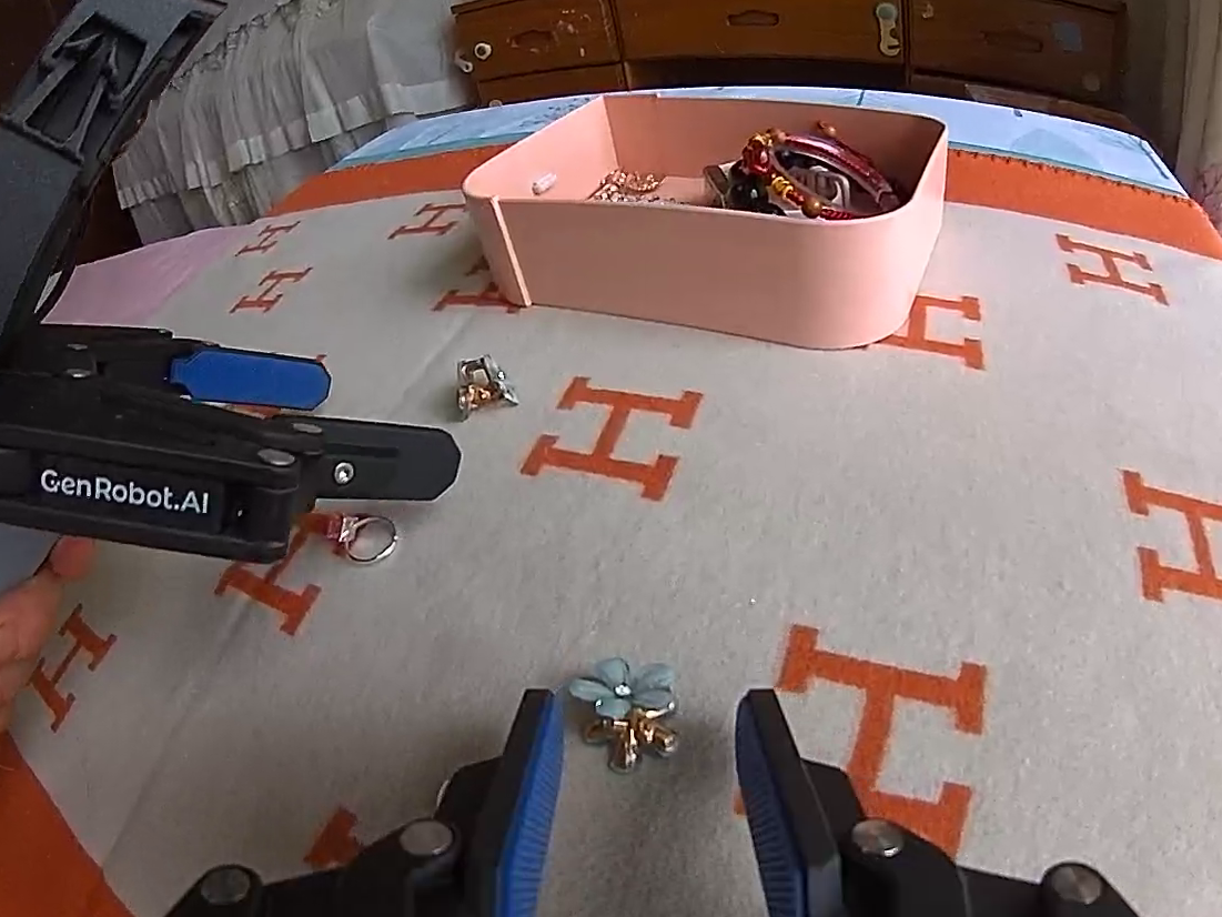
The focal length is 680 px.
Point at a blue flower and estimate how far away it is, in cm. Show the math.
Location: (617, 691)
Edge pixels: (566, 688), (673, 688)
Size in pixels = 673 - 566 = 107 px
True size ≈ 2.1 cm
Distance from the camera = focal length · true size / size in pixels = 680 · 2.1 / 107 = 13.3 cm
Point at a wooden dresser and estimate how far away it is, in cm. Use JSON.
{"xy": [869, 19], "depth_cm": 78.1}
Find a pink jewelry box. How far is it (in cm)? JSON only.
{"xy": [753, 275], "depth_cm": 20.0}
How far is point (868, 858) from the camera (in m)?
0.07
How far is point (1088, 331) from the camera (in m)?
0.20
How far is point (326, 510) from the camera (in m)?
0.20
